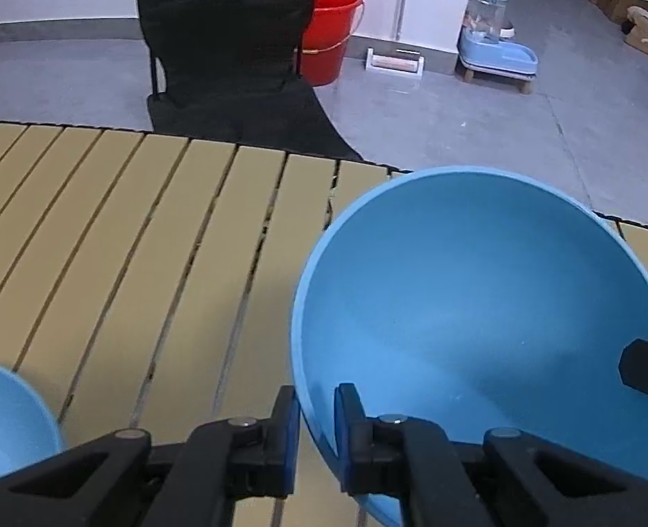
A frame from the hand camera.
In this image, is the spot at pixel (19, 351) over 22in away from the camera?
nope
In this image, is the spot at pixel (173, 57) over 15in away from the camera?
yep
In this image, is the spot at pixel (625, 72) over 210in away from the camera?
nope
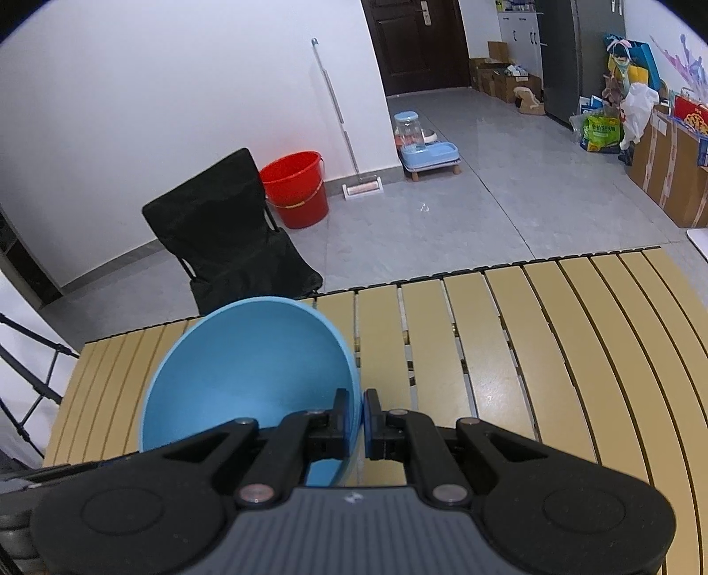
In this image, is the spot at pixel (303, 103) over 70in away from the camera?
nope
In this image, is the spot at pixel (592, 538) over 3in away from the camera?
nope
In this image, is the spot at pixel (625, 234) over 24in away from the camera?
yep
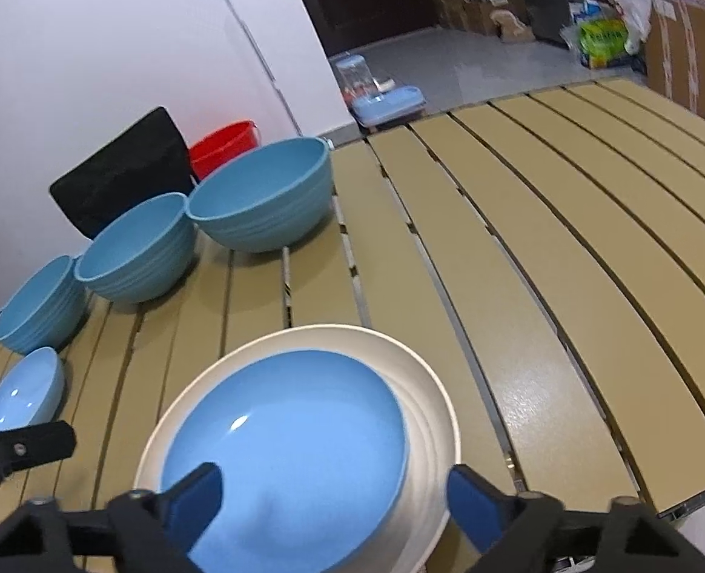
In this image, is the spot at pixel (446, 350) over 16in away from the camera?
nope
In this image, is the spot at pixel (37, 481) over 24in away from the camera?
nope
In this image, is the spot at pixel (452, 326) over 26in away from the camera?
nope
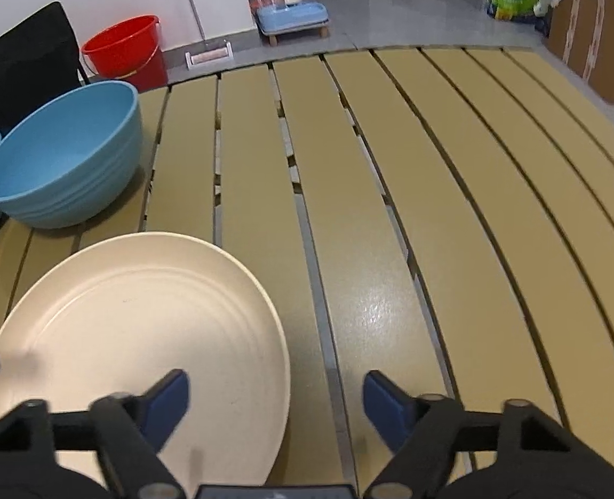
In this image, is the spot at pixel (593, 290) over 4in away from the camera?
yep
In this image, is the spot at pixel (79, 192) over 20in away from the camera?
nope
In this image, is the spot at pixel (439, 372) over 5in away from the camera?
yep
